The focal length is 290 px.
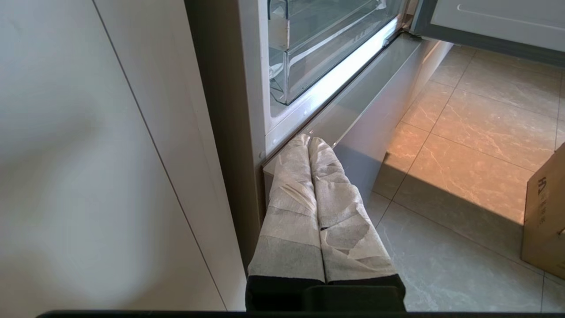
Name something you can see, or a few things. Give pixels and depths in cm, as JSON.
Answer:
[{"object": "cardboard box", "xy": [545, 212], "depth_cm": 116.6}, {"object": "tiled floor", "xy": [476, 145], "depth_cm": 165.9}]

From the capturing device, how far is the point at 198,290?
46.9cm

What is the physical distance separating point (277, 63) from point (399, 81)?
407mm

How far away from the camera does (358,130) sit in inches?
20.98

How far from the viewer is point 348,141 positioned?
20.02 inches

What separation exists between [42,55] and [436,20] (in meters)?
0.73

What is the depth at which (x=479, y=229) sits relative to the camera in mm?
1295

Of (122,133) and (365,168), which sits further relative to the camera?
(365,168)

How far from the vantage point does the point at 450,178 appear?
1489mm

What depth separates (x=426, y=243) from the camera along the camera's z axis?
124.1 cm

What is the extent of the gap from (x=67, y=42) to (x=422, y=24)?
0.72 m

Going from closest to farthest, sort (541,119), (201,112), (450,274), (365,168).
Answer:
1. (201,112)
2. (365,168)
3. (450,274)
4. (541,119)

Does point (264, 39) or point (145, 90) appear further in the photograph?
point (264, 39)

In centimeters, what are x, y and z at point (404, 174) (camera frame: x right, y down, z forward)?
(63.1, 6.1, 149.8)

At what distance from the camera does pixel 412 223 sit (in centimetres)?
130.5

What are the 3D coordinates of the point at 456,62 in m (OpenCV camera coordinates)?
(1.370, -0.788, 2.273)

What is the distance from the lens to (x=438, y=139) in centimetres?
168.3

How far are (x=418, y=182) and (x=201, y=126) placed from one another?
1401 mm
